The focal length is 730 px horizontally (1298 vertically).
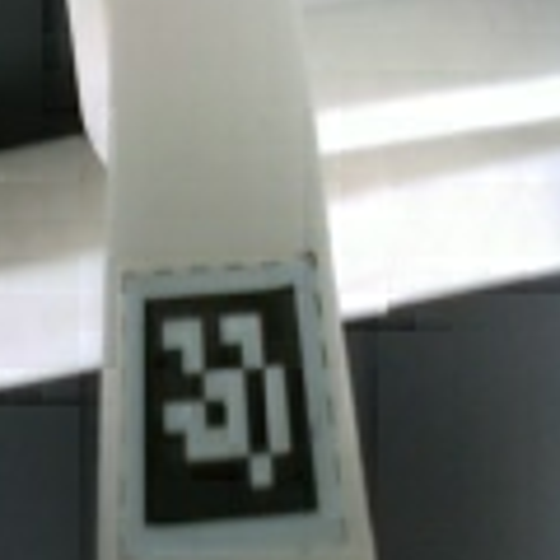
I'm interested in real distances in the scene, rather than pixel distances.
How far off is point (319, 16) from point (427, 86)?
2.8 centimetres

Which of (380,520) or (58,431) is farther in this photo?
(380,520)

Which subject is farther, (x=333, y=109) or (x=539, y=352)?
(x=539, y=352)

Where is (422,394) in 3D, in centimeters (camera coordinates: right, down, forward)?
(4.5, 2.1, 24.0)

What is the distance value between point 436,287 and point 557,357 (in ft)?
0.22

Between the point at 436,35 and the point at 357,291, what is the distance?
3.9 centimetres

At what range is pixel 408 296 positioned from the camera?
19.1 cm

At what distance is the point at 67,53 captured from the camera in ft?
0.61

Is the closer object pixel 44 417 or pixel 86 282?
pixel 86 282

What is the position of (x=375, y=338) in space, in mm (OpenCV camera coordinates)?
(29, 10, 229)

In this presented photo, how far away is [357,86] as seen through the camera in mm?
175

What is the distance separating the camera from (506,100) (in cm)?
18.3

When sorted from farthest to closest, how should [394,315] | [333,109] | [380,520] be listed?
[380,520] > [394,315] > [333,109]

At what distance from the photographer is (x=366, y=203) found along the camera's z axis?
0.588 feet

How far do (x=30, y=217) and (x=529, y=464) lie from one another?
169 mm

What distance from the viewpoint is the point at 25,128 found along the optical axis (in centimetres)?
19.1

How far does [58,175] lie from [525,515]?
6.83 inches

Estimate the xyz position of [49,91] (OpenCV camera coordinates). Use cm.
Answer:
(-6.0, -2.8, 18.8)

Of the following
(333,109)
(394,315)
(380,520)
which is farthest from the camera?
(380,520)

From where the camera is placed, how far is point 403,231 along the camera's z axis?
7.23 inches

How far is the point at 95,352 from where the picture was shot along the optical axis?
18.3 cm

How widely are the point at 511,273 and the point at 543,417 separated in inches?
2.71

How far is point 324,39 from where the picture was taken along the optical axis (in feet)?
0.60
